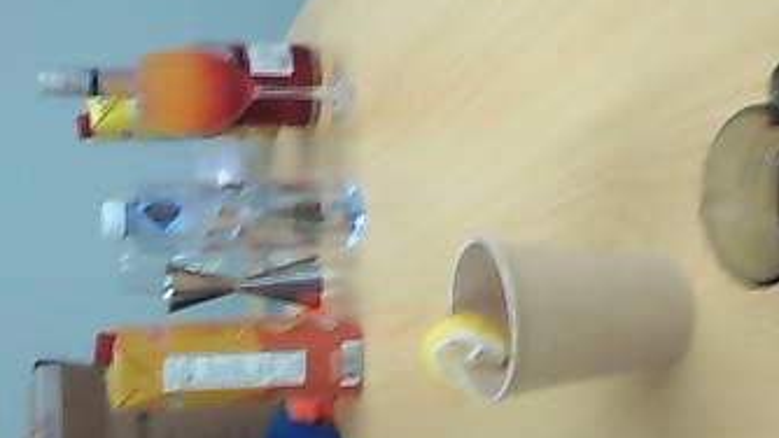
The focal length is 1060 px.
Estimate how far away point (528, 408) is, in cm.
65.4
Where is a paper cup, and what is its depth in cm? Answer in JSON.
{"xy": [584, 315], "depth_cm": 46.3}
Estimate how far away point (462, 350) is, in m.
0.506
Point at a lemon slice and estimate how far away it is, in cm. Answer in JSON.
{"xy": [465, 343], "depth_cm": 50.5}
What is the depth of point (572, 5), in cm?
58.7
